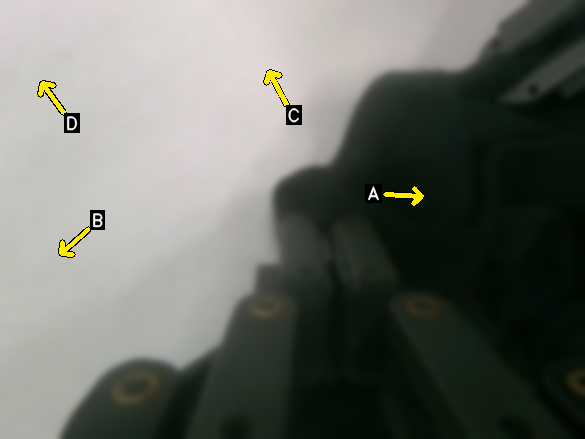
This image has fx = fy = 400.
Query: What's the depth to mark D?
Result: About 12.0 centimeters.
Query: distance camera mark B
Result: About 10.6 centimeters.
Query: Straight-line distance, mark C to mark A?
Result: About 7.7 centimeters.
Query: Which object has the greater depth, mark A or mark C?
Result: Mark C.
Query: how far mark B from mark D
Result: About 5.5 centimeters.
